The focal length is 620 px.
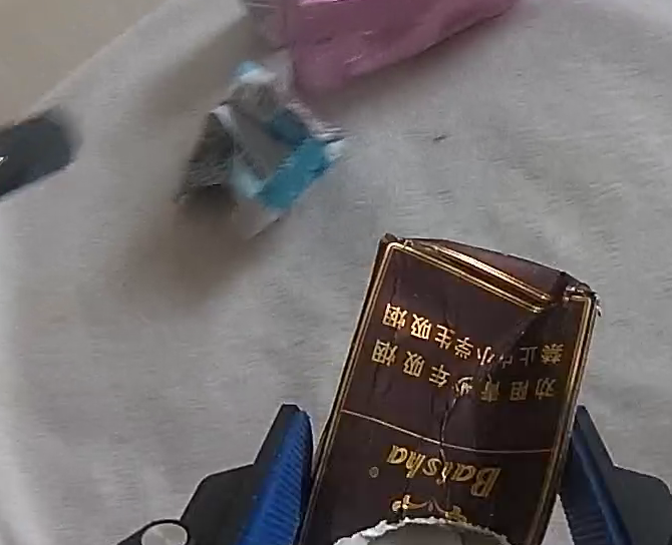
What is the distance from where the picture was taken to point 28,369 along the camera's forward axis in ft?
0.949

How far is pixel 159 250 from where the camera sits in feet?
0.908

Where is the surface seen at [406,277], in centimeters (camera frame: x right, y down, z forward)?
(1.4, 0.1, 12.5)

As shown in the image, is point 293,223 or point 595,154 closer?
point 595,154

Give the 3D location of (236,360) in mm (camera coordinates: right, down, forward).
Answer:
(-39, 33, 234)

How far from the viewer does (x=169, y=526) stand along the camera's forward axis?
83 mm

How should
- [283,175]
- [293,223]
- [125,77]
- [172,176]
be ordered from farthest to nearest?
[125,77] > [172,176] > [293,223] > [283,175]

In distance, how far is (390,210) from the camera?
0.232m

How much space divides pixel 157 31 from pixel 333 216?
211 mm

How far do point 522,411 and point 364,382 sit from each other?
1.23 inches

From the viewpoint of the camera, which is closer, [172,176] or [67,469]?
[67,469]

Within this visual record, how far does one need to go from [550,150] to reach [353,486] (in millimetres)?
153

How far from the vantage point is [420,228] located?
223 mm

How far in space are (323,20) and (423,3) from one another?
42 mm

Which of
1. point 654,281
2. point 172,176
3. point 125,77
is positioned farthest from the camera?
point 125,77

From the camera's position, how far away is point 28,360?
0.291 m

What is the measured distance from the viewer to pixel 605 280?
185mm

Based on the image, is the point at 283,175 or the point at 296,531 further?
the point at 283,175

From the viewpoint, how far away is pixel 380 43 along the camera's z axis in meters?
0.245

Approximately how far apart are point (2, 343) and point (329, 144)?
0.221m

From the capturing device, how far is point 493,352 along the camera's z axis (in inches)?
4.73

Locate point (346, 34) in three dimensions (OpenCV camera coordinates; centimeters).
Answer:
(0.2, -9.8, 24.2)
